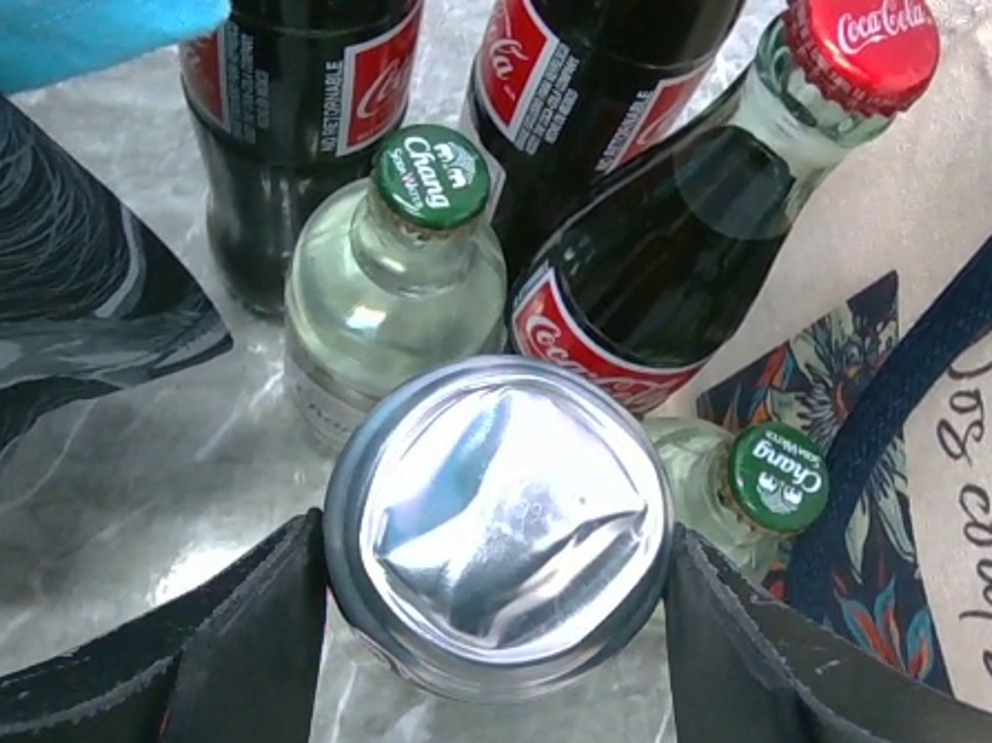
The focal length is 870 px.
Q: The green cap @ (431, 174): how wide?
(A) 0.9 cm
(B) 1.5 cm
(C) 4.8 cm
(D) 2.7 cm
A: (D)
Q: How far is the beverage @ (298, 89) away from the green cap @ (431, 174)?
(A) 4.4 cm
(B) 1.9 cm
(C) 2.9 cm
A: (A)
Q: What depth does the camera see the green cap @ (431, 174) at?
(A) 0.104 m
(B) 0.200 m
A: (B)
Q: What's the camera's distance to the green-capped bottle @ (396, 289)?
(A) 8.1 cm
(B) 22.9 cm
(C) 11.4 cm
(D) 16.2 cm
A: (B)
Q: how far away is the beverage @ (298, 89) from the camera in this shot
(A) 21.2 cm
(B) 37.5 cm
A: (A)
